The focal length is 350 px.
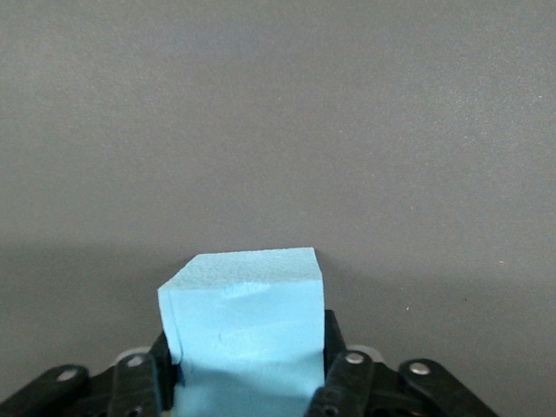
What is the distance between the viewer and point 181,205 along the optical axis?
17.9 centimetres

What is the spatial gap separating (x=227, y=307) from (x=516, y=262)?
0.15 metres

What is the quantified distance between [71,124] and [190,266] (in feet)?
0.32

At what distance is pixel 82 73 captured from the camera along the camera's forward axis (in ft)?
0.57

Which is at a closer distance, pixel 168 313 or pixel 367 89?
pixel 168 313

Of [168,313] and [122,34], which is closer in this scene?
[168,313]

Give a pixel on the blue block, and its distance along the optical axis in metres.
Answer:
(243, 319), 0.123 metres

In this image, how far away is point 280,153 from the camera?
0.18 metres

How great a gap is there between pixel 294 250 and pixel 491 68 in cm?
13.6

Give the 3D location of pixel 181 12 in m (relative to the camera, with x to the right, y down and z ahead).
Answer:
(-0.048, -0.098, 0.174)

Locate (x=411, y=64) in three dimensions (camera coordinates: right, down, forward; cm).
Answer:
(6.7, -7.3, 17.7)

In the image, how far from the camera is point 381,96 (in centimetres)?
17.8

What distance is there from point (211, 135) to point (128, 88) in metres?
0.05

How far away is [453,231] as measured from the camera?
18.2 centimetres

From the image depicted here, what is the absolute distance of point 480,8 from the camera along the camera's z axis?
0.18m

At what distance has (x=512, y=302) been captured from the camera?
0.18 metres

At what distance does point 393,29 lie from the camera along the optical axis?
0.577ft
